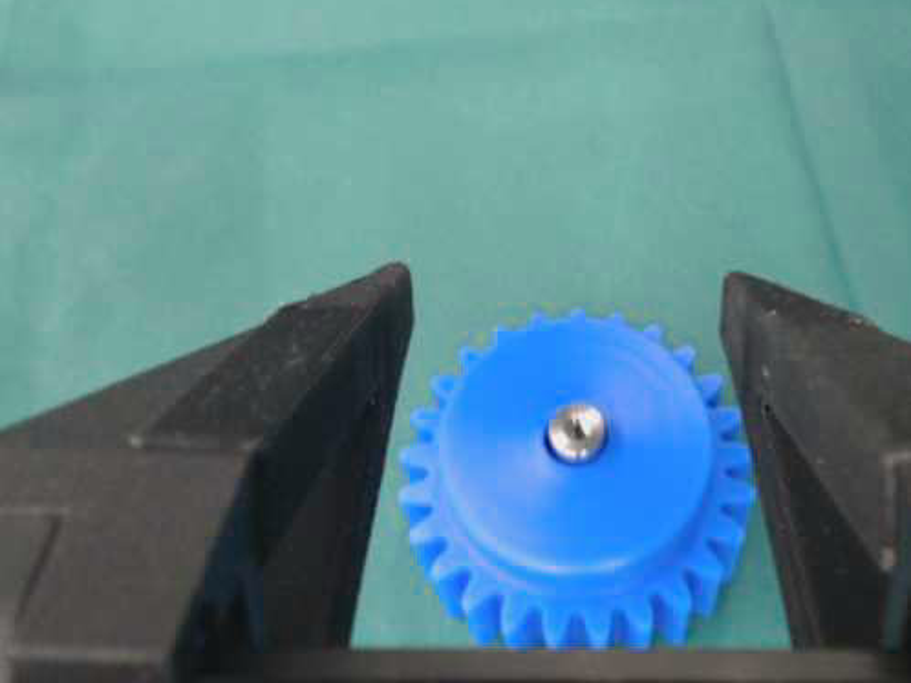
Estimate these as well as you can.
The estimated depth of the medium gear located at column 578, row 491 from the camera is 246 mm.
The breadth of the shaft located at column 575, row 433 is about 13 mm.
